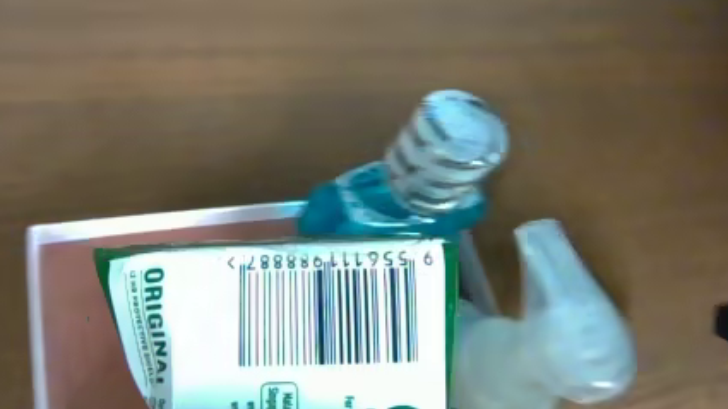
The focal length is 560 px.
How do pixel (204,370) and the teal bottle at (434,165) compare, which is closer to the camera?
Pixel (204,370) is closer.

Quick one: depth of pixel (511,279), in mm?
Estimated at 391 mm.

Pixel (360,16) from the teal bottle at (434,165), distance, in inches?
Somewhere around 12.9 in.

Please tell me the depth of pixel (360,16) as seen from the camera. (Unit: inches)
I'd say 18.8 in.

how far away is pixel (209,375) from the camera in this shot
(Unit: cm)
Roughly 7.7 cm.

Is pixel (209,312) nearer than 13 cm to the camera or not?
yes

